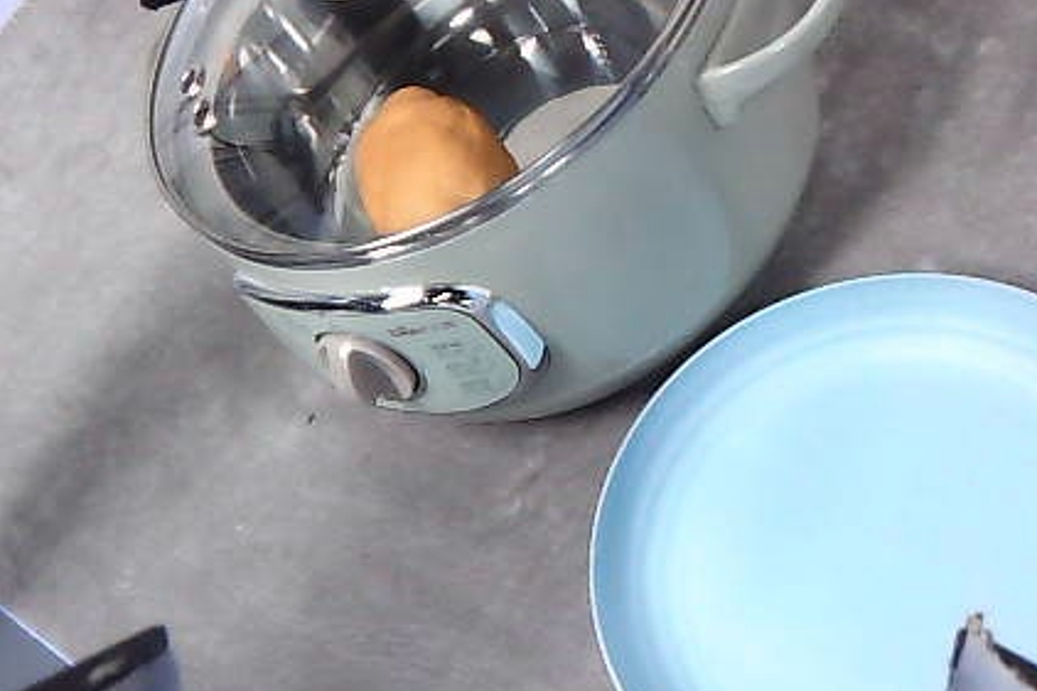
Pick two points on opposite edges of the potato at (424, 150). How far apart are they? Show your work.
Real size ≈ 5.9 cm
Endpoints: (356, 188), (486, 118)
Apparent size = √((486 - 356)² + (188 - 118)²) = 148 px
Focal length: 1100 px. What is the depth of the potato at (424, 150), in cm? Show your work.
Depth = focal length × real size / apparent size = 1100 × 5.9 / 148 = 43.9 cm
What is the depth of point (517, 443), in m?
0.476
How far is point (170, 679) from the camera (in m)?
0.128
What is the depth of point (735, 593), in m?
0.401
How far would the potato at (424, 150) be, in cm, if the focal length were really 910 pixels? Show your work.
Depth = focal length × real size / apparent size = 910 × 5.9 / 148 = 36.3 cm
